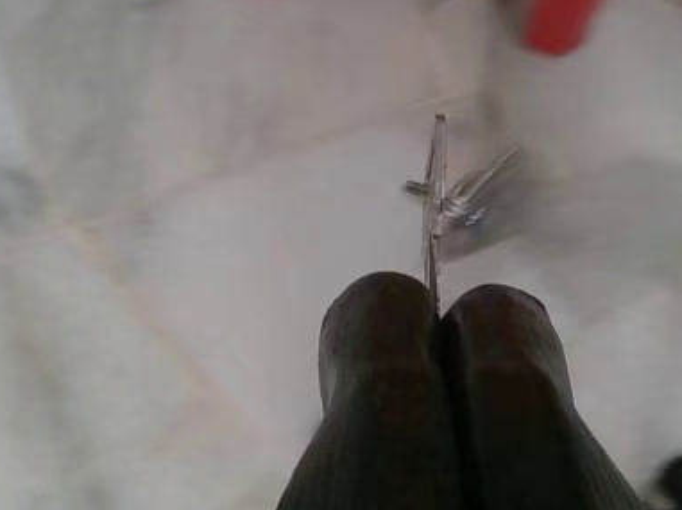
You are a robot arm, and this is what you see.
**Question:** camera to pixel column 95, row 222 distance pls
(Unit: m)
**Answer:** 0.633 m.

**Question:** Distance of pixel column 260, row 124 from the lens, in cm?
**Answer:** 64.4 cm.

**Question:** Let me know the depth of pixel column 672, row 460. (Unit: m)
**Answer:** 0.603 m.

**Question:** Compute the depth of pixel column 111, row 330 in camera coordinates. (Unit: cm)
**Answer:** 62.0 cm.

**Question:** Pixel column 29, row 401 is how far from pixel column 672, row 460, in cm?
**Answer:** 55.2 cm.

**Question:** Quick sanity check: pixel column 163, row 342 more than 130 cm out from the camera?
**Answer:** No.

